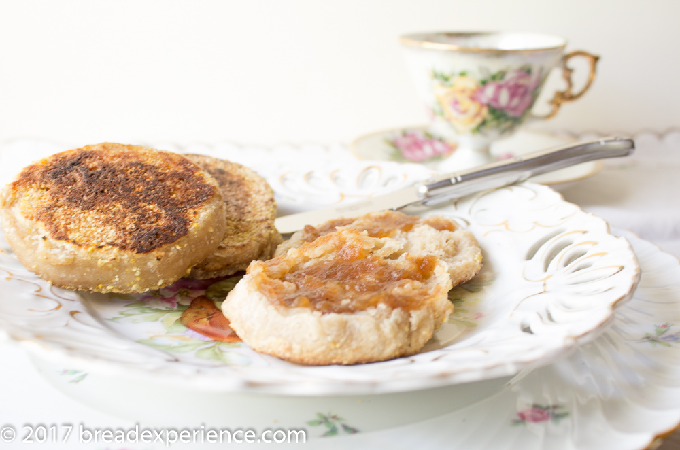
Quick check: width of the floral teacup near 485,84? Use a full sentence. The floral teacup near 485,84 is approximately 0.100 metres in width.
Check the length of the browned muffin top near 115,196. Use a full sentence. The span of the browned muffin top near 115,196 along its longest direction is 0.077 metres.
distance from the browned muffin top near 115,196 to the apple butter spread near 347,276? Use a full sentence. Going straight from the browned muffin top near 115,196 to the apple butter spread near 347,276 covers 0.095 metres.
